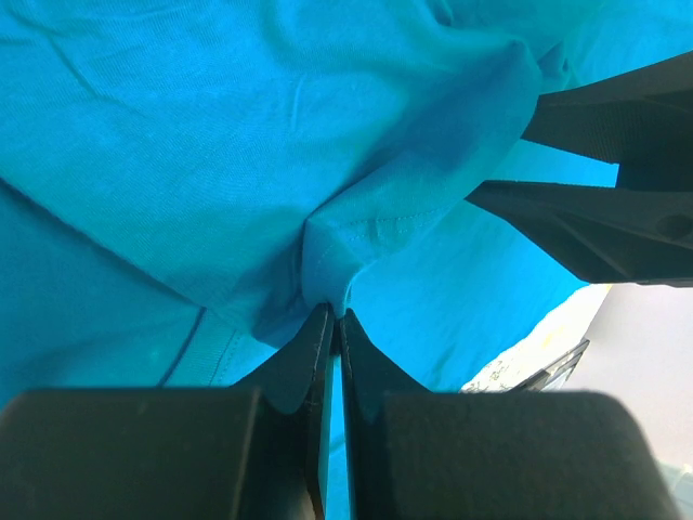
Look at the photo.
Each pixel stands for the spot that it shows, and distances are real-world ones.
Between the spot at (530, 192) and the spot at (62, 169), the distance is 15.5 centimeters.
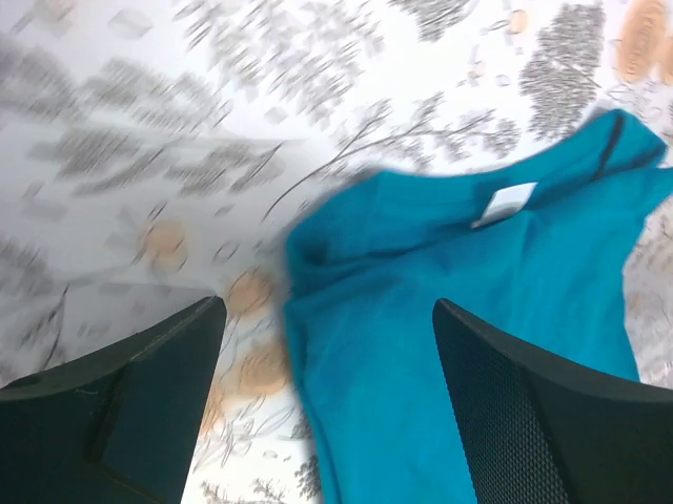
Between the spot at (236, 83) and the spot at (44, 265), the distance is 7.8 centimeters.
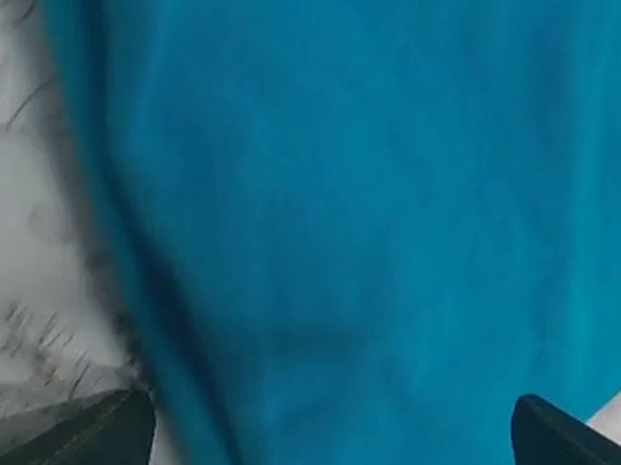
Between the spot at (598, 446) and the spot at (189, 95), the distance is 8.0 centimeters.
